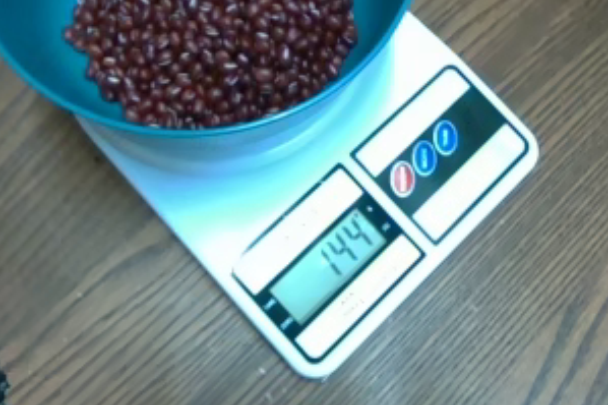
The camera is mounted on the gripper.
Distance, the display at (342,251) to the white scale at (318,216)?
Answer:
1.8 cm
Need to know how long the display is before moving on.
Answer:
5.2 cm
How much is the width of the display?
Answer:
2.1 cm
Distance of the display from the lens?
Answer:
29.0 cm
